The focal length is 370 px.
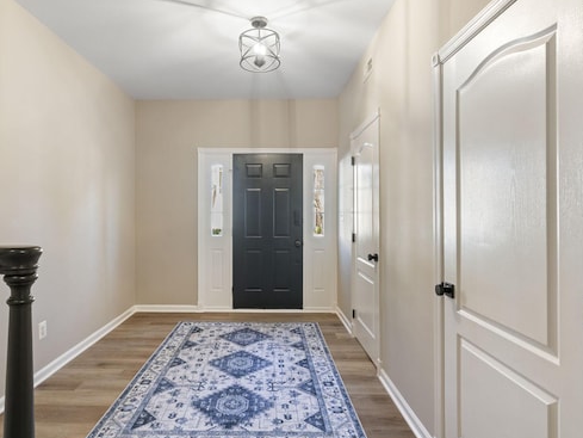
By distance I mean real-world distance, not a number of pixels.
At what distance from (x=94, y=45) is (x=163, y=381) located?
2.83 metres

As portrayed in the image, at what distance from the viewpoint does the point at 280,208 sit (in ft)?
15.6

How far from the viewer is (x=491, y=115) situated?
58.3 inches

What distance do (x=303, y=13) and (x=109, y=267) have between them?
3113 millimetres

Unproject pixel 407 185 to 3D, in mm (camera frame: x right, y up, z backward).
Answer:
(714, 209, -2373)

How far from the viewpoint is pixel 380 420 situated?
233cm

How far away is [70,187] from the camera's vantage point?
3126 millimetres

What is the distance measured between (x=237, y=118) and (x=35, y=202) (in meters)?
2.65

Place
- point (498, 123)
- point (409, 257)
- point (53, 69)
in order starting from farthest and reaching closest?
1. point (53, 69)
2. point (409, 257)
3. point (498, 123)

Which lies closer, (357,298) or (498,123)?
(498,123)

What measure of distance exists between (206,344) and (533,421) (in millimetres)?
2786

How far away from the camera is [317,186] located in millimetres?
4782

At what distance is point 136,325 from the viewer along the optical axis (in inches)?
161

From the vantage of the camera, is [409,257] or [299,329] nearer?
[409,257]

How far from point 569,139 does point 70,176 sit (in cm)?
338

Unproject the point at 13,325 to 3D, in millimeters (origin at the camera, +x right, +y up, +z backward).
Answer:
(-724, -276, -928)

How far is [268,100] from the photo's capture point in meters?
4.69

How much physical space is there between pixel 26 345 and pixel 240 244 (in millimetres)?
3789

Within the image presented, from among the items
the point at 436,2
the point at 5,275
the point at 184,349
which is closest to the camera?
the point at 5,275

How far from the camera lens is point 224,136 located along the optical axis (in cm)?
469

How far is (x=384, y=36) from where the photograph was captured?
281 centimetres

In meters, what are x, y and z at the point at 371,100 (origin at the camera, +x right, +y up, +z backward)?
(0.67, 1.00, -3.19)

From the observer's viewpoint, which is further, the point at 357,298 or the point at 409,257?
the point at 357,298
